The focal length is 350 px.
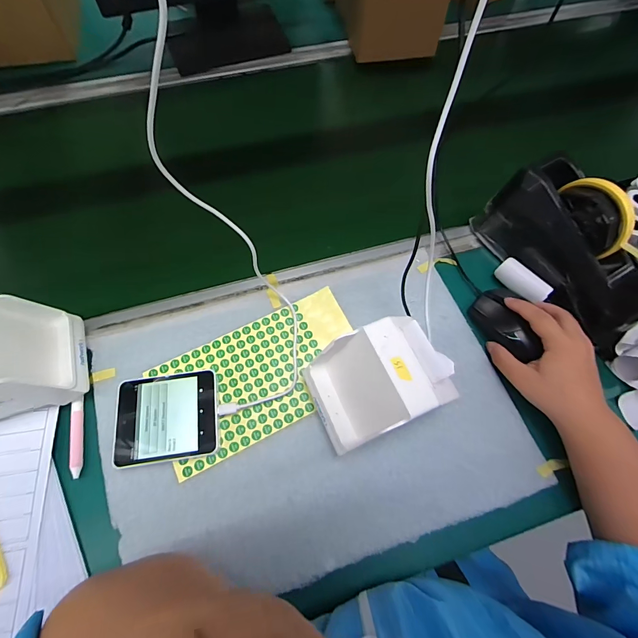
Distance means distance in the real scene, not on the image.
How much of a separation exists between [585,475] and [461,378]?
0.436 feet

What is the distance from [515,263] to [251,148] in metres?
0.462

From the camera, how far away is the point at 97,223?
25.55 inches

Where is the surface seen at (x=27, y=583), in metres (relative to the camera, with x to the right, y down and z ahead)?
(-0.244, 0.222, 0.293)

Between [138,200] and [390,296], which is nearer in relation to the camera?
[390,296]

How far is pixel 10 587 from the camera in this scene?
289 mm

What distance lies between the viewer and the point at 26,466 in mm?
330

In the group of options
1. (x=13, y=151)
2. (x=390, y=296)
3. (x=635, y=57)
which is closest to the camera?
(x=390, y=296)

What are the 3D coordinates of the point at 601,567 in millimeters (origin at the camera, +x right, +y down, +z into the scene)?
(231, 204, 290)

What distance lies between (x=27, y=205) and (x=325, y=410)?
0.639 meters

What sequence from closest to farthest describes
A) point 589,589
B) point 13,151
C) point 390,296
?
1. point 589,589
2. point 390,296
3. point 13,151

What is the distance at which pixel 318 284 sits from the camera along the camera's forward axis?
433 mm

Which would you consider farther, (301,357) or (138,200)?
(138,200)

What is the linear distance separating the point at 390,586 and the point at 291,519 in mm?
99

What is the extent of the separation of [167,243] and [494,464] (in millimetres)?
672

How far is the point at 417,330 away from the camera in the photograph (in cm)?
31.0

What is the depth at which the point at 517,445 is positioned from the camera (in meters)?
0.358

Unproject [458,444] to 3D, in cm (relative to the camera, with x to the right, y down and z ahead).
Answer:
(14.2, 12.9, 36.2)

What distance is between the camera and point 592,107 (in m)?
0.892

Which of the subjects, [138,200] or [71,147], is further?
[138,200]

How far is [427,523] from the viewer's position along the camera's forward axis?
0.326m

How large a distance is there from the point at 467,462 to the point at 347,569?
0.497 feet

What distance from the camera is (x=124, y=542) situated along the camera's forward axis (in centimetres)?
31.4
